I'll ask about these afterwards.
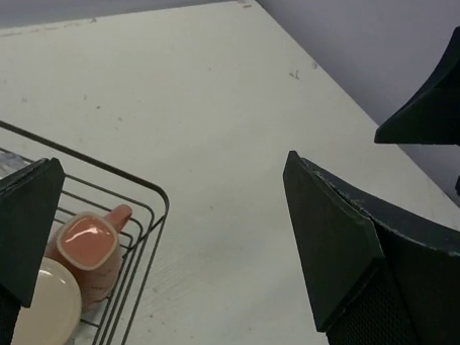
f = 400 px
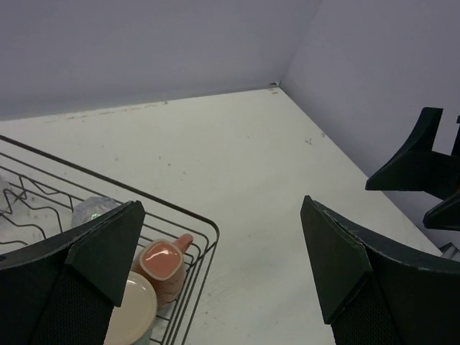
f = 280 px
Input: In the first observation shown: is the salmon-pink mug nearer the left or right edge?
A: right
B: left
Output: B
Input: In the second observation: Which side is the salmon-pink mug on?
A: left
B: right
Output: A
